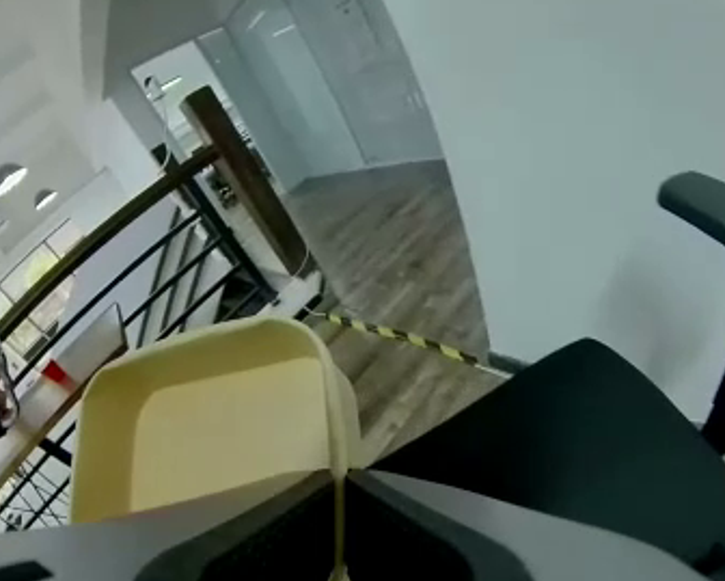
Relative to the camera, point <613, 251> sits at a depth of 57.4 centimeters.
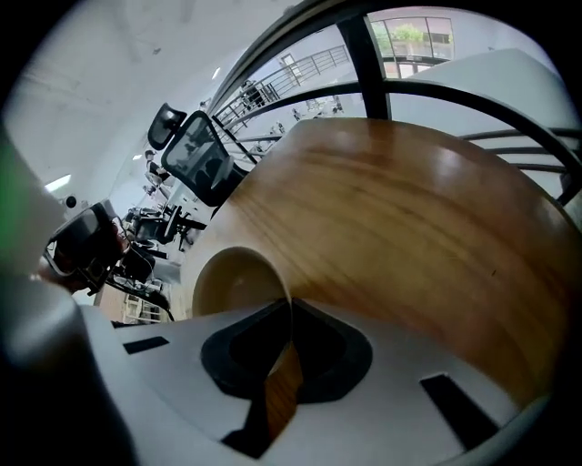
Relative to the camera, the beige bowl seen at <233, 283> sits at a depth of 14.3 centimeters.
